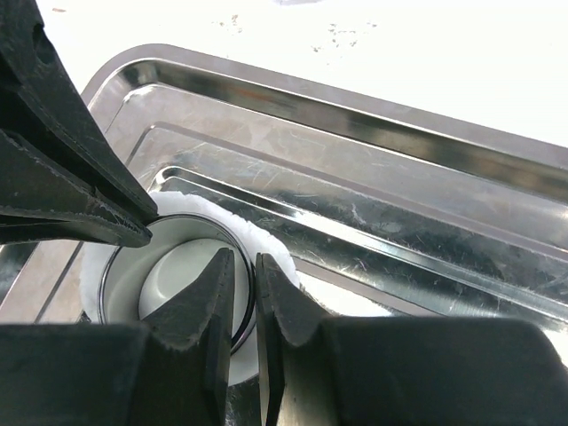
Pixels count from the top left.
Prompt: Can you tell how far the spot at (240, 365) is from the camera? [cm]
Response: 14.5

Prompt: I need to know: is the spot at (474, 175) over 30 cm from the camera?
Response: no

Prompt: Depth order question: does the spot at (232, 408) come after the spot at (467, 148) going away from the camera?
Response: no

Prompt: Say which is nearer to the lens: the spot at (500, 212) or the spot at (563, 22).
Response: spot at (500, 212)

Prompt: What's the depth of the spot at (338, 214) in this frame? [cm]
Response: 18.3

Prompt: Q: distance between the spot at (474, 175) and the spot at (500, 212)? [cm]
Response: 2.0

